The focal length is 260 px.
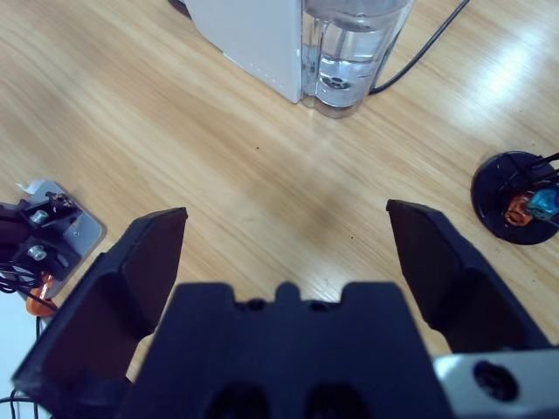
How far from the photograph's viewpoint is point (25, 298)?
1.022 feet

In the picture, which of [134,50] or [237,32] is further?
[134,50]

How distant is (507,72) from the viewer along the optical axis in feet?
1.074

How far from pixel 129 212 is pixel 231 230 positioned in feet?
0.432

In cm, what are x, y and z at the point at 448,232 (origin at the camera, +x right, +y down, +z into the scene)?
(5.1, 0.3, 8.2)

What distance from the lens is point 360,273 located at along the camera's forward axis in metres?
0.301

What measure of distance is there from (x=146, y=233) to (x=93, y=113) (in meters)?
0.371

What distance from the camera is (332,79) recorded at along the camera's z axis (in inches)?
10.41

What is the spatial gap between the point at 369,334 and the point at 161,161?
0.348 metres

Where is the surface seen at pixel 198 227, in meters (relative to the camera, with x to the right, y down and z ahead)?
(-0.107, 0.007, 0.317)

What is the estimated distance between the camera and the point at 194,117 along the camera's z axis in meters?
0.339

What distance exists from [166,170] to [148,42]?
0.633ft

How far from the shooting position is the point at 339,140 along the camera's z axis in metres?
0.325

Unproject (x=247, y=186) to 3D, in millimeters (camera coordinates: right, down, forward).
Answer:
(-48, -44, 322)

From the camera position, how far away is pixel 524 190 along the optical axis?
0.875 feet

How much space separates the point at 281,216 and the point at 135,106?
246 millimetres

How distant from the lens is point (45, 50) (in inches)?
14.37

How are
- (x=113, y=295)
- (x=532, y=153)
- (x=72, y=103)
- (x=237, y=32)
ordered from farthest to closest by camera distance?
(x=72, y=103) > (x=532, y=153) > (x=237, y=32) > (x=113, y=295)

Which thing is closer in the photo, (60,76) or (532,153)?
(532,153)

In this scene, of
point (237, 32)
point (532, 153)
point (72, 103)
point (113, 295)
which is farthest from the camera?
point (72, 103)

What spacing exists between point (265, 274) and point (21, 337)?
0.312 meters

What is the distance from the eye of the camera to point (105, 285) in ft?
0.227
